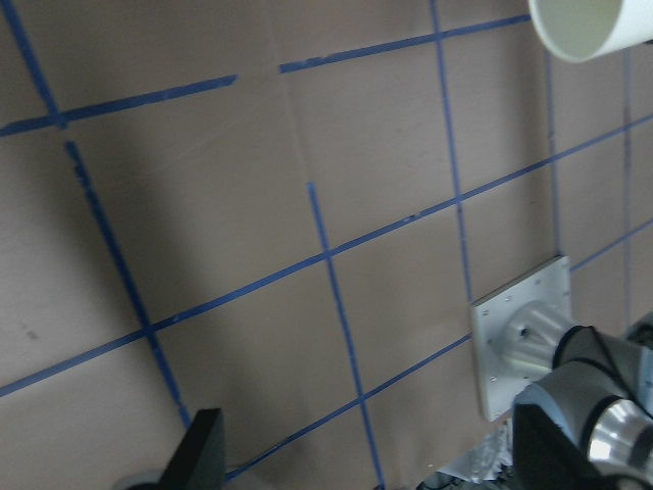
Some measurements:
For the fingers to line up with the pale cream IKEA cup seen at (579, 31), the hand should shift 5.7 inches right.
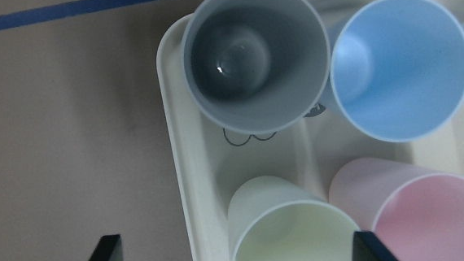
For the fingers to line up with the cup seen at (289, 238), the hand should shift 1.7 inches right.
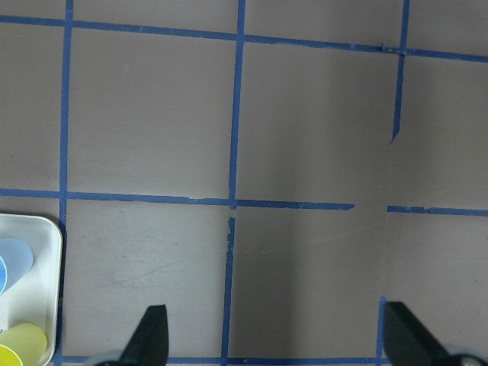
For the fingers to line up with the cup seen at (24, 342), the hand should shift 11.9 inches left.
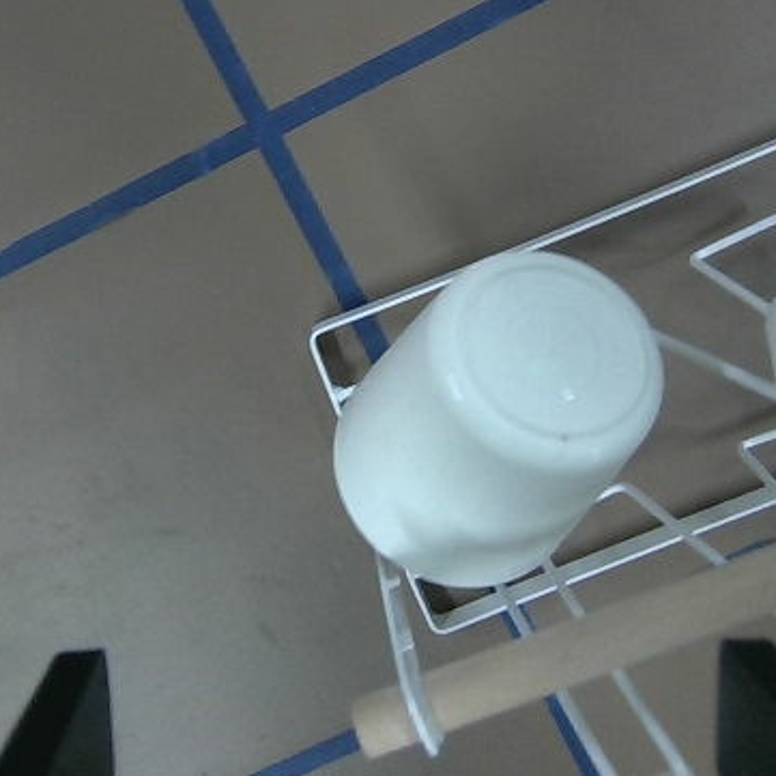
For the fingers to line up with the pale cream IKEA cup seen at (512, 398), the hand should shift 1.1 inches right.
